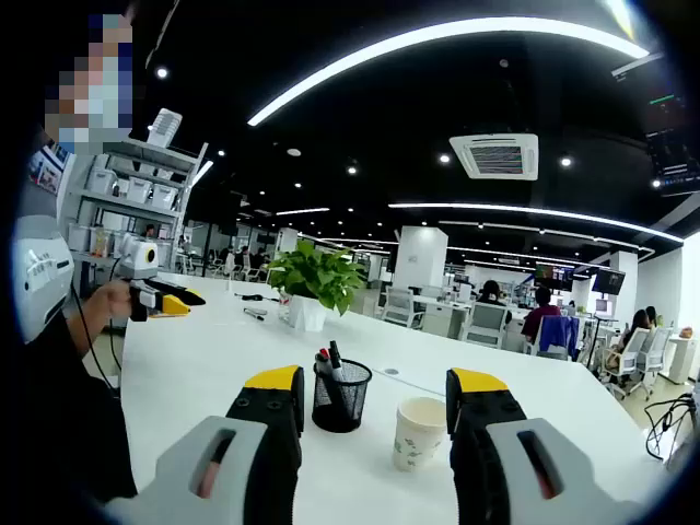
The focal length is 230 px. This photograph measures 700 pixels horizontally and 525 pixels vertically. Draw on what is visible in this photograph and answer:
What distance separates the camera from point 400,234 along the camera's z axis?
567.9 cm

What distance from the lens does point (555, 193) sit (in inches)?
106.09

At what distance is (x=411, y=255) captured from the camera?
213.45 inches

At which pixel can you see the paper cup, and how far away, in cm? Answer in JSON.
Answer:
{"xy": [421, 431], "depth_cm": 20.4}

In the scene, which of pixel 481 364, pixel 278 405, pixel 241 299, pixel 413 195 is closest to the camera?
pixel 278 405

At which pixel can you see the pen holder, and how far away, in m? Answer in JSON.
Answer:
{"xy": [341, 397], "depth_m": 0.287}

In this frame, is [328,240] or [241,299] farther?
[328,240]

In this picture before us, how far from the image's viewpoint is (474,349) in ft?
2.884

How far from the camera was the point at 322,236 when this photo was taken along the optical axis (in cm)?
567.7

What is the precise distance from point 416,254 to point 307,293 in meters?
4.780

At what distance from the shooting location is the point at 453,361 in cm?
70.5

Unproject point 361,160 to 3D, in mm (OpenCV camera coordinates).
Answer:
(-108, -1701, 3412)

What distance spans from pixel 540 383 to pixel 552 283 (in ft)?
9.289

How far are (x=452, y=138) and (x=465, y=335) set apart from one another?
2.235 meters

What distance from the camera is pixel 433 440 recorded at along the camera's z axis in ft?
0.668

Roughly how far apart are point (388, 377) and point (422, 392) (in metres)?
0.097

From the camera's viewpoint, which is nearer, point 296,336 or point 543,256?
point 296,336

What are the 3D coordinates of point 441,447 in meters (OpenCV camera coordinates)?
(0.111, 0.276, 0.258)

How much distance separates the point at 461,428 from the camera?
0.064m
